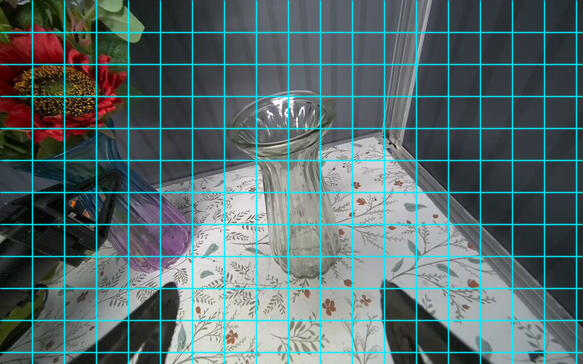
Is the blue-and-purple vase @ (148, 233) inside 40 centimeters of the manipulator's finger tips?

Yes

